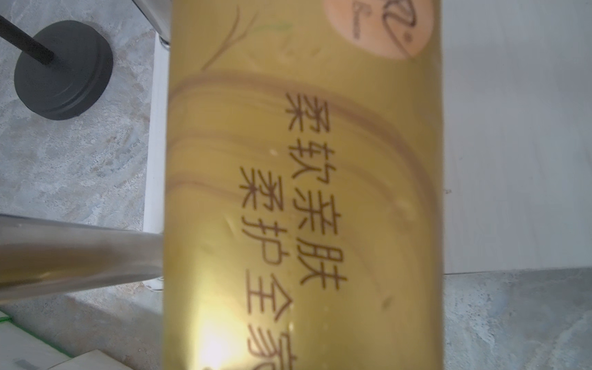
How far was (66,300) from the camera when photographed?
22.7cm

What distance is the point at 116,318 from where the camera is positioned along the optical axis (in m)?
0.21

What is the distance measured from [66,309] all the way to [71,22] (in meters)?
0.31

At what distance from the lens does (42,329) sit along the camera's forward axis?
22.4cm

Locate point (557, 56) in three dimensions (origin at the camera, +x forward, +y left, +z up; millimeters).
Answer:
(140, -157, 72)

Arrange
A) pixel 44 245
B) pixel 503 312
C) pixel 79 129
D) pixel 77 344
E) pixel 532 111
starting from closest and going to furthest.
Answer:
pixel 44 245 → pixel 532 111 → pixel 503 312 → pixel 77 344 → pixel 79 129

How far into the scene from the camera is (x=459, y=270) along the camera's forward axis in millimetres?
122

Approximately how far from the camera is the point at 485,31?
5.95 inches

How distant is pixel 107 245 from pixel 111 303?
0.17 metres

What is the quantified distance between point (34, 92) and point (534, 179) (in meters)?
0.47

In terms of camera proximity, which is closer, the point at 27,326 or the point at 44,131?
the point at 27,326

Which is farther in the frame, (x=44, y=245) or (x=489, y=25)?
(x=489, y=25)

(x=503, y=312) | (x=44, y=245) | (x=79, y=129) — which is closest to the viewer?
(x=44, y=245)

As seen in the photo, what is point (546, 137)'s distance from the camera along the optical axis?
5.16 inches

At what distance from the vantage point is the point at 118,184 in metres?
0.25

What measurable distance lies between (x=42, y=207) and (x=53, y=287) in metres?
0.27

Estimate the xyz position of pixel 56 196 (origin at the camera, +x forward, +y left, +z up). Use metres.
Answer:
(0.261, 0.267, -0.013)

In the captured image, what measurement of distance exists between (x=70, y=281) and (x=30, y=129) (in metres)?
0.33

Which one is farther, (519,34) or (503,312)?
(503,312)

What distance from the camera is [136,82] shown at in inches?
11.05

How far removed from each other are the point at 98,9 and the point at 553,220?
0.50m

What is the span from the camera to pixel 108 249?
100 millimetres

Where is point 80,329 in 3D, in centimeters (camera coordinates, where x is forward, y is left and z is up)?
(21.8, 20.8, -13.0)
